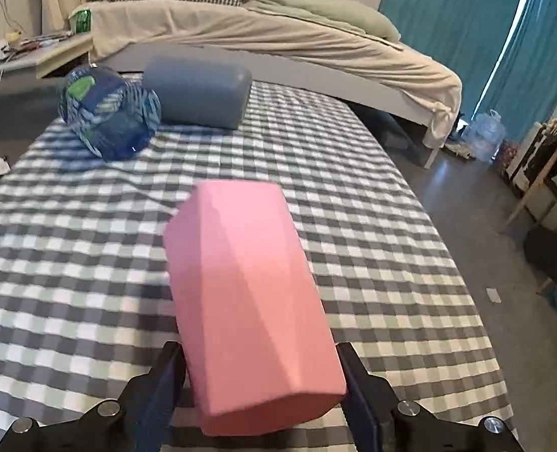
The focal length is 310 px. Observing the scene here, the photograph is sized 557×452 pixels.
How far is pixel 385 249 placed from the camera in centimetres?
22.7

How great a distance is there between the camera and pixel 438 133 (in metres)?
1.471

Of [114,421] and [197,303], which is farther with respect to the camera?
[197,303]

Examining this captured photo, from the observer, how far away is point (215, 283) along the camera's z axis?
10.0 cm

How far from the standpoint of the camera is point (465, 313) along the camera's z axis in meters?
0.198

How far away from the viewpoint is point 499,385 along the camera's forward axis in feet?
0.510

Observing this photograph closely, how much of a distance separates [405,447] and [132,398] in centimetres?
7.5

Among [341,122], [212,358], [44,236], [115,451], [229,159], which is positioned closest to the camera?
[115,451]

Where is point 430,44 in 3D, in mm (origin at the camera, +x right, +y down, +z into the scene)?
(1542, -1899, 2483)

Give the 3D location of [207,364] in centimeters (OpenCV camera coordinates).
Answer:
(-2.1, 4.2, 8.6)

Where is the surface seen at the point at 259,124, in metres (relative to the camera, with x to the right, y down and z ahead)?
(-0.020, -0.115, 0.338)

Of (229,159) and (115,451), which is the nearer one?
(115,451)

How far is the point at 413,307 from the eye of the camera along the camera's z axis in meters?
0.190

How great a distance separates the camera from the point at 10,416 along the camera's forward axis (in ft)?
0.264

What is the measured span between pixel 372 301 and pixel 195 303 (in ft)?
0.411

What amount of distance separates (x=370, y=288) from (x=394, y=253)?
0.048m

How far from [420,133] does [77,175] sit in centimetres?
183.5

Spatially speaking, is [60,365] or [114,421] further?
[60,365]

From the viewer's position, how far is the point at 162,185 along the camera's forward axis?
8.74 inches

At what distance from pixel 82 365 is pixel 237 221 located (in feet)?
0.330

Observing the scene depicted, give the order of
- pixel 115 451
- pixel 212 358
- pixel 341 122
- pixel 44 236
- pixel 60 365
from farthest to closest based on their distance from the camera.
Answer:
1. pixel 341 122
2. pixel 44 236
3. pixel 60 365
4. pixel 212 358
5. pixel 115 451

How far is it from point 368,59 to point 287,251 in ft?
4.767

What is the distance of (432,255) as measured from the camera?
23.7 cm
